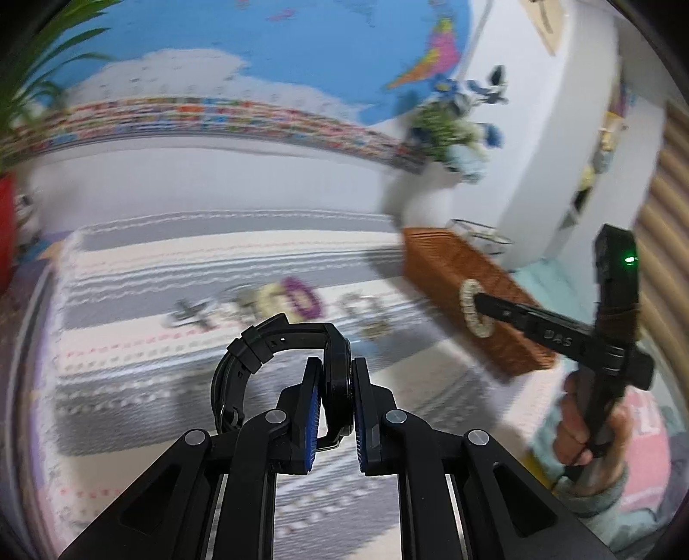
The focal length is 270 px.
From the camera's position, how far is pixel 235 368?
0.13m

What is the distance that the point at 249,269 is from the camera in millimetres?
307

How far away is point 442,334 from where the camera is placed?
326mm

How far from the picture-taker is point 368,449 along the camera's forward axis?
6.9cm

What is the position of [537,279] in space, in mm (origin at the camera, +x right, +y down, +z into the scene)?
(713, -55, 757)

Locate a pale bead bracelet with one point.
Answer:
[470, 310]

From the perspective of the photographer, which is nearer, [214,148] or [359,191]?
[214,148]

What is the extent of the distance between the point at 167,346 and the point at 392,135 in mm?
499

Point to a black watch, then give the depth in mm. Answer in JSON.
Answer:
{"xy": [276, 366], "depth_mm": 220}

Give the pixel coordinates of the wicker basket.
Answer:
(465, 276)

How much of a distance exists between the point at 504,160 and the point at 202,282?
887 millimetres

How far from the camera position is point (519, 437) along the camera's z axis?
0.742ft

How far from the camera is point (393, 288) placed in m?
0.37

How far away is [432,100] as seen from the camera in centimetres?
40.8

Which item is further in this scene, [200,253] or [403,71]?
[403,71]

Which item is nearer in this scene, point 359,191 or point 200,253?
point 200,253

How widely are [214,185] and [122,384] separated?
1.019 ft

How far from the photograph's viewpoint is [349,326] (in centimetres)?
28.6

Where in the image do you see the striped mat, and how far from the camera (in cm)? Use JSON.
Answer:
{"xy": [172, 379], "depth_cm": 17.5}

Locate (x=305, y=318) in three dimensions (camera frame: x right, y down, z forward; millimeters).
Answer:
(-34, 24, 265)

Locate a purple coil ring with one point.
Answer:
(302, 297)

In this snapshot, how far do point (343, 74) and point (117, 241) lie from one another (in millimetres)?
409
